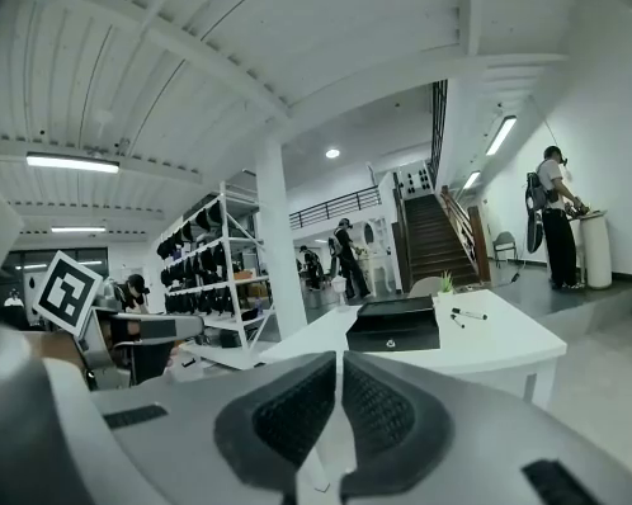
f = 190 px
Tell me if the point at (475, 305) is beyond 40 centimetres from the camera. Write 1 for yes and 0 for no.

1

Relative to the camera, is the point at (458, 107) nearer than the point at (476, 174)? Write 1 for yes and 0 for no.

1

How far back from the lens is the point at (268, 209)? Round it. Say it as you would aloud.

Two hundred thirteen centimetres

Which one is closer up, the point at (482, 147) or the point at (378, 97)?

The point at (378, 97)

